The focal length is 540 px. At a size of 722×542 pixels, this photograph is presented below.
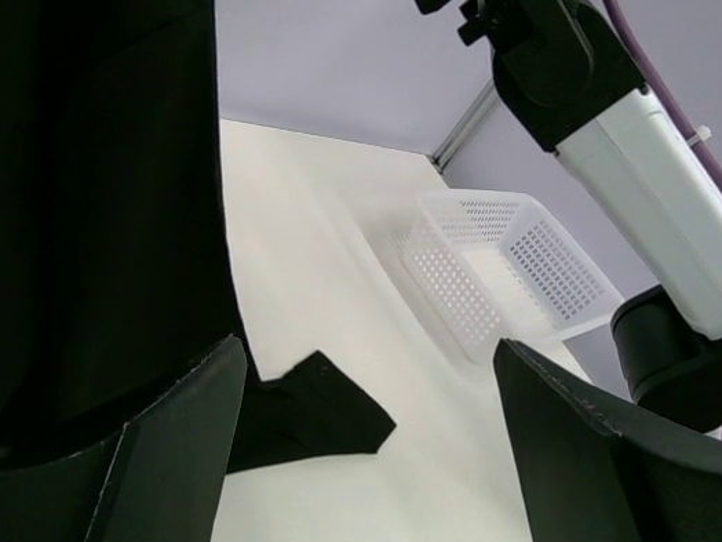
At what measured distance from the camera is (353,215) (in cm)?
80.3

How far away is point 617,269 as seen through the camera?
2.912 ft

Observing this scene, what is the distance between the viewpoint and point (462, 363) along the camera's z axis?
703 millimetres

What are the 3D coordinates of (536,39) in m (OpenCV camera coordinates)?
(0.083, -0.109, 0.251)

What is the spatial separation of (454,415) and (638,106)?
45.2cm

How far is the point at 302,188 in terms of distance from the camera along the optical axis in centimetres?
78.0

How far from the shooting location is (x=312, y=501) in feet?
1.524

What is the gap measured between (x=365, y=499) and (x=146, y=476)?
446 mm

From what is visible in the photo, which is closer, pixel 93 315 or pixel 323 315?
pixel 93 315

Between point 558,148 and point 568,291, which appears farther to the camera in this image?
point 568,291

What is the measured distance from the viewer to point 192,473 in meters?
0.106

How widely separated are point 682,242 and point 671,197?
0.025m

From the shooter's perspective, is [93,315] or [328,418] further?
[328,418]

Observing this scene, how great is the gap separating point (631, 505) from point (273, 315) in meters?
0.534

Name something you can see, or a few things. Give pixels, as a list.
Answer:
- shirt [73, 193]

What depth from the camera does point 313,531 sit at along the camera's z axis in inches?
17.61

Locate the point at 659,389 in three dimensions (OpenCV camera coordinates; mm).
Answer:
(163, 65, 285)

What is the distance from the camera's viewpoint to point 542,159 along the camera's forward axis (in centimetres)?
98.8
